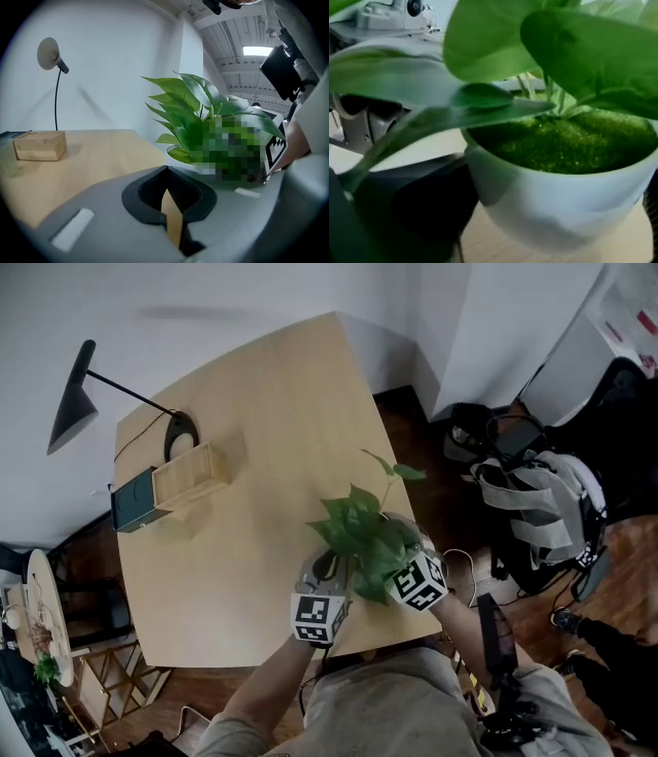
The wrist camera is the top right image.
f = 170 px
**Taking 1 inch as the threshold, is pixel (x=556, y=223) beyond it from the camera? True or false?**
true

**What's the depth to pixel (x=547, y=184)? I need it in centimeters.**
approximately 6.1 centimeters

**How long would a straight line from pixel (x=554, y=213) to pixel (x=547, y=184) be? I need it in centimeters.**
approximately 2.1 centimeters

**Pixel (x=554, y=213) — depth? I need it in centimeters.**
approximately 7.3 centimeters

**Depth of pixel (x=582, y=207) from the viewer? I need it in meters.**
approximately 0.067 meters

